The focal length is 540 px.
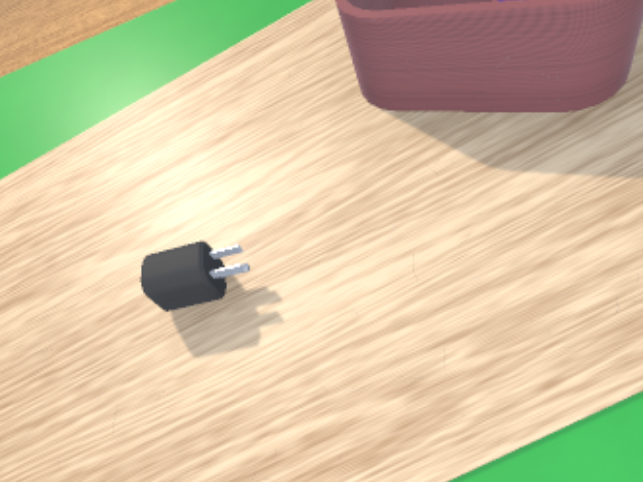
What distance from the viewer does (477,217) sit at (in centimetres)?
30.0

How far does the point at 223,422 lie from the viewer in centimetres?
27.6

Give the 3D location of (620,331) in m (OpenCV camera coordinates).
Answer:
(0.128, 0.040, 0.253)

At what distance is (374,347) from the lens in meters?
0.28

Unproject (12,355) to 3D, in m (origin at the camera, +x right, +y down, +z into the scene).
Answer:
(-0.204, 0.076, 0.335)

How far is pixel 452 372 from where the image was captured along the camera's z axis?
0.26 m

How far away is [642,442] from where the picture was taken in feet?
0.76

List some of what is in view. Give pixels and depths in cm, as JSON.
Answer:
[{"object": "plug", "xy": [188, 275], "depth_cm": 28.9}]

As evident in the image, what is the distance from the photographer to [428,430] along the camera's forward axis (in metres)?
0.25

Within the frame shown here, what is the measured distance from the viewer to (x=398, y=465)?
246 mm

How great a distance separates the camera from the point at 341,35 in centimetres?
40.8
